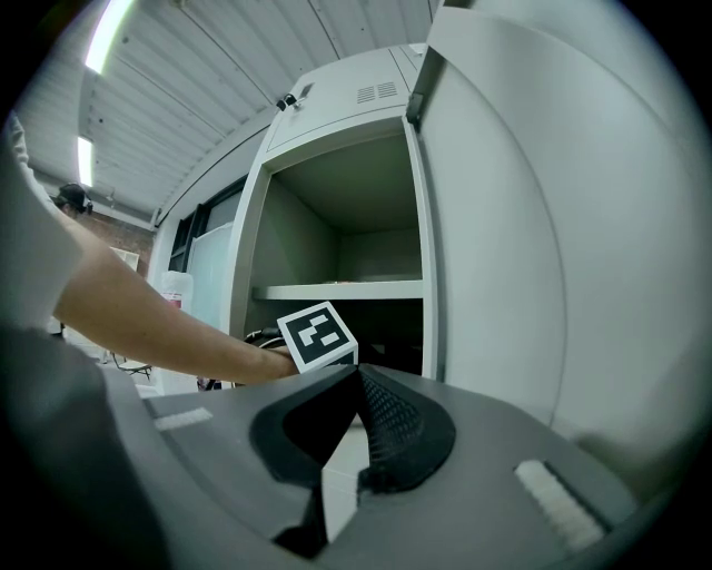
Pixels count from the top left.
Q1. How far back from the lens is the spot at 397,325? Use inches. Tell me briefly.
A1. The spot at 397,325 lies at roughly 18.8 in from the camera.

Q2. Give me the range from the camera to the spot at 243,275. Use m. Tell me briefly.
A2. The spot at 243,275 sits 0.209 m from the camera.

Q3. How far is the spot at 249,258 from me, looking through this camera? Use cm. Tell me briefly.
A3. The z-distance from the camera to the spot at 249,258 is 21.9 cm.

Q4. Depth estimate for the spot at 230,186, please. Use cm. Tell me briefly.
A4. Looking through the camera, the spot at 230,186 is about 149.3 cm away.

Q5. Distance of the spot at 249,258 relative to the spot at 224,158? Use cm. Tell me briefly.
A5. The distance from the spot at 224,158 to the spot at 249,258 is 199.0 cm.

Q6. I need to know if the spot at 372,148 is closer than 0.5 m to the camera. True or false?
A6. true

